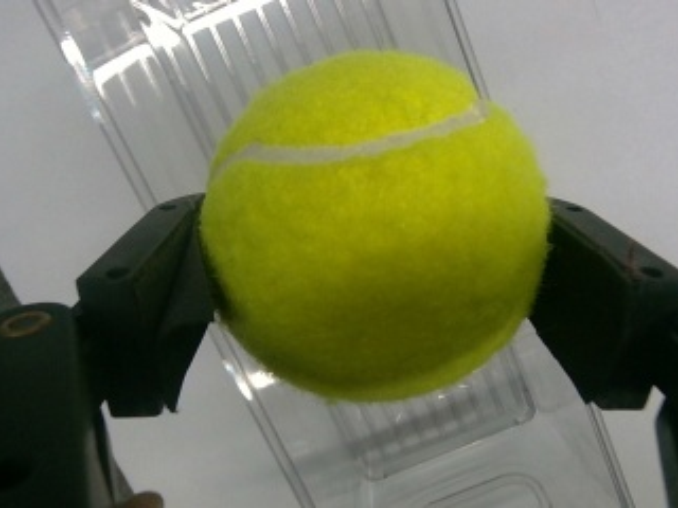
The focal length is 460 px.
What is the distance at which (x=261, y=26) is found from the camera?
186mm

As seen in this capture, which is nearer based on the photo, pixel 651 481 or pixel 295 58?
pixel 295 58

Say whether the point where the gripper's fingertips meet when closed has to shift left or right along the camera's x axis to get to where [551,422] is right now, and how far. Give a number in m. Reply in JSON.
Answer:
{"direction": "right", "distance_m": 0.099}

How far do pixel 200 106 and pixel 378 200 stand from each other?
0.156 meters

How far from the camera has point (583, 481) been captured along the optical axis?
9.08 inches

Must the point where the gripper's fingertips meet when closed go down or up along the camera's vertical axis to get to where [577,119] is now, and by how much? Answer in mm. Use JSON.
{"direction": "up", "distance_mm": 53}

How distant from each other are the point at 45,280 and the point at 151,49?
4.42 inches

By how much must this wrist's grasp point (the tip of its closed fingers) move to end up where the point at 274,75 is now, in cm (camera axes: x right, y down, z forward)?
(-3.3, -7.0, 8.3)

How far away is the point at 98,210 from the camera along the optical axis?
20.2cm

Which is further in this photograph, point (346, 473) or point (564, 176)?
point (346, 473)

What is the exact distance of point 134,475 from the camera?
0.227 m

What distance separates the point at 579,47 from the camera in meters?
0.189

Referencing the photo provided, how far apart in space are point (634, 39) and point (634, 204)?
0.228ft

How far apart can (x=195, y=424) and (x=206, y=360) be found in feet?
0.110

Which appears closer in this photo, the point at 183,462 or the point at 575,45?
the point at 575,45

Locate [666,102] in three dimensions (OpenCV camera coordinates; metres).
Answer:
(0.140, -0.065, 0.193)

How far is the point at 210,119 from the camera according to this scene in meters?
0.194

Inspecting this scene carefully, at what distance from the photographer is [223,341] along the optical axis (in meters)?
0.215

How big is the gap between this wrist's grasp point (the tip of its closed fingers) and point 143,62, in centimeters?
14.0

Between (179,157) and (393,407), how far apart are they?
0.151 m

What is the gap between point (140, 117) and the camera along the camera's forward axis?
0.635 ft

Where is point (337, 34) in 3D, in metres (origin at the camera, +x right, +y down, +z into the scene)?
(0.000, -0.089, 0.187)

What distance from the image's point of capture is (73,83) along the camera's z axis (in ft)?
0.627

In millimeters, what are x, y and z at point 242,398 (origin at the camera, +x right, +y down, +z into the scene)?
(-46, 69, 220)

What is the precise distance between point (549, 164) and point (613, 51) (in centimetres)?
5.2
